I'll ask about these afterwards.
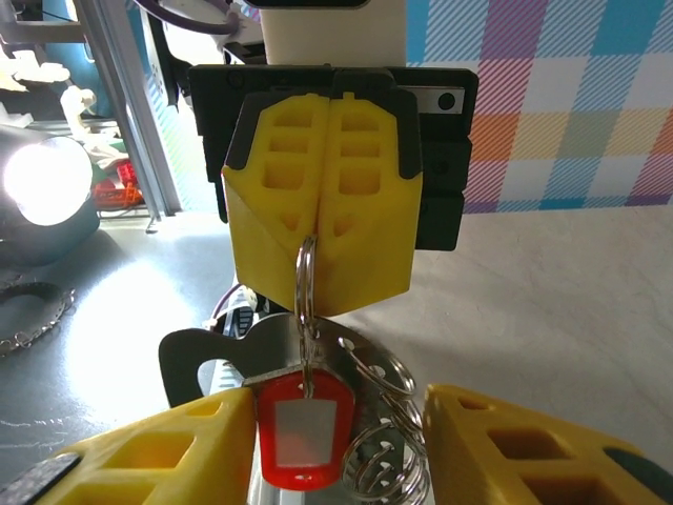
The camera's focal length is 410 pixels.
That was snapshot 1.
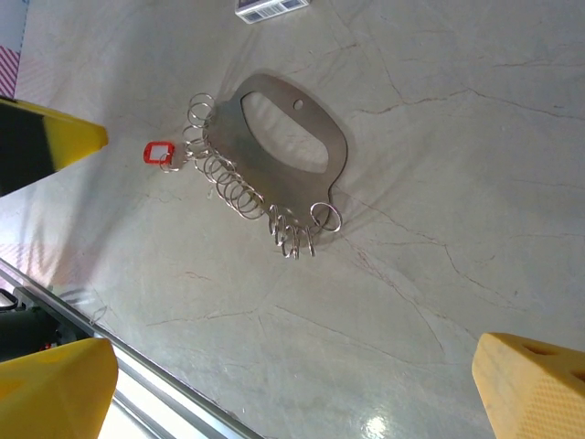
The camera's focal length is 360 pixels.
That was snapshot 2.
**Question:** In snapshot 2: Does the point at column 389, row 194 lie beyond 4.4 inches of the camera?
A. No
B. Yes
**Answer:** B

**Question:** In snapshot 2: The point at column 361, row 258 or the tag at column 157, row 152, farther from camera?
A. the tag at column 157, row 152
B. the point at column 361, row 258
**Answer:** A

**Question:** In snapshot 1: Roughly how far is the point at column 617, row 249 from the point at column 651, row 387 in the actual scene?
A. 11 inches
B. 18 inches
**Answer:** A

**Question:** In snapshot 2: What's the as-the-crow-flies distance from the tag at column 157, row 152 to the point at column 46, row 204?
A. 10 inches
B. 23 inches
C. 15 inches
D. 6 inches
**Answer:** A

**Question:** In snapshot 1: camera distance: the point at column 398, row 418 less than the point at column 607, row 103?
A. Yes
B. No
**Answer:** A

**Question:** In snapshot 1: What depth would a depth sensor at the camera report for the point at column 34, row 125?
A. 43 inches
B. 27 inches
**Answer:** A

